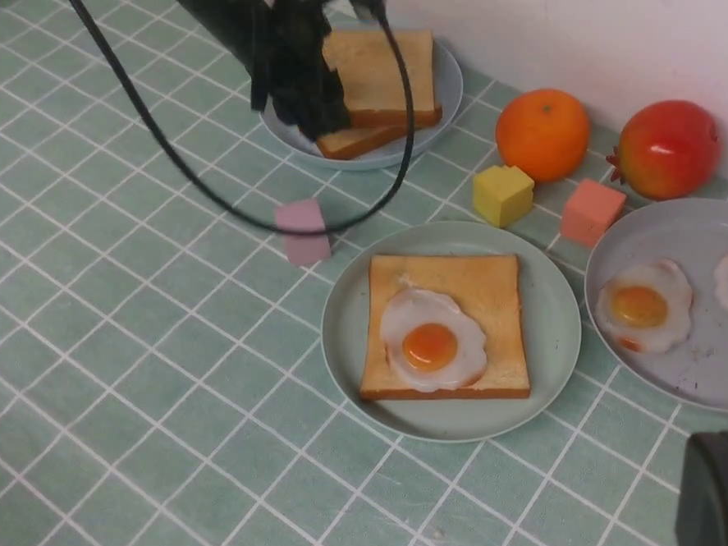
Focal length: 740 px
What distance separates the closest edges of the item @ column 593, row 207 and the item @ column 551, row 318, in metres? 0.036
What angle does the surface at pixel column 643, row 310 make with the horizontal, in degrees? 2
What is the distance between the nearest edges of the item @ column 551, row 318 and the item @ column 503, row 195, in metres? 0.013
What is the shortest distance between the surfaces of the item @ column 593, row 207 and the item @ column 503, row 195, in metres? 0.028
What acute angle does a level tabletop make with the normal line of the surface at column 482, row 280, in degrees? 89
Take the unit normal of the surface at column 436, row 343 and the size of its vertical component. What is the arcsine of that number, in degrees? 84
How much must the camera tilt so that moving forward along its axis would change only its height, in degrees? 37
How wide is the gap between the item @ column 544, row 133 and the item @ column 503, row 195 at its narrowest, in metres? 0.011
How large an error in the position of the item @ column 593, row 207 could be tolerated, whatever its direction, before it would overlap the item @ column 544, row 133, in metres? 0.023
